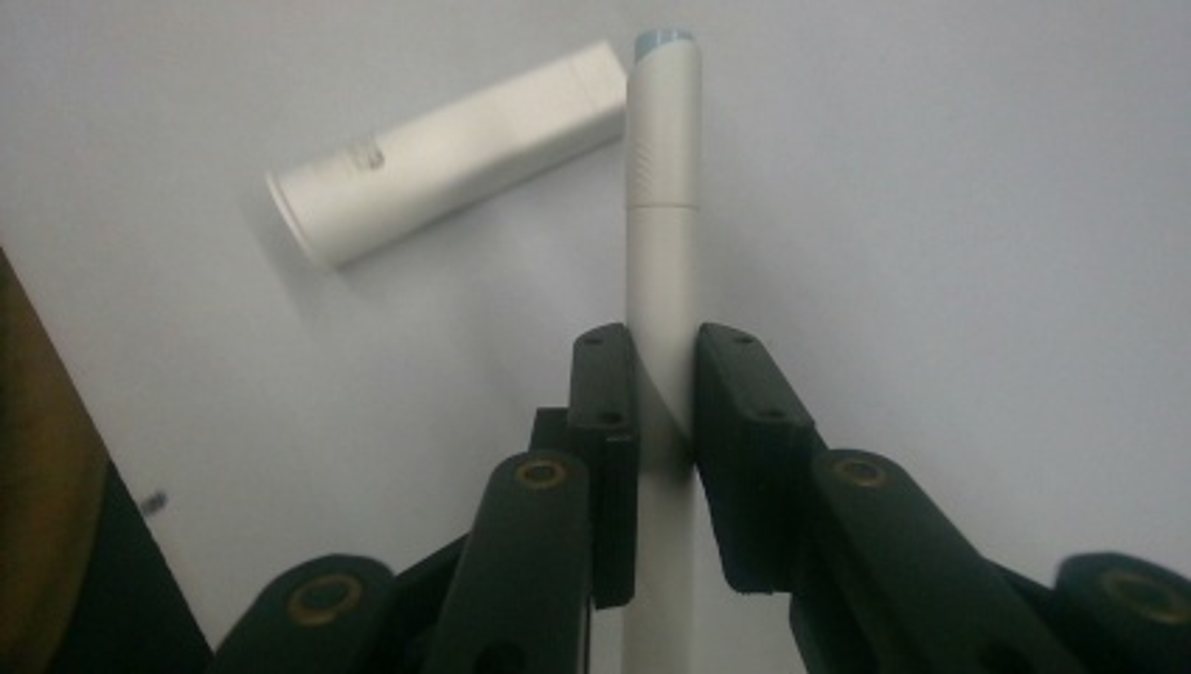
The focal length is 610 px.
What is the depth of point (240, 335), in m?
0.152
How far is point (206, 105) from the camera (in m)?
0.158
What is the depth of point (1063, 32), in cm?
20.0
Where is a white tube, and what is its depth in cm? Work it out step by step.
Position in the image: (358, 197)
Edge pixels: (439, 111), (474, 199)
Size in pixels = sqrt((474 - 439)**2 + (199 - 111)**2) = 95 px
True size ~ 2.2 cm
Depth = focal length * true size / size in pixels = 610 * 2.2 / 95 = 14.1 cm
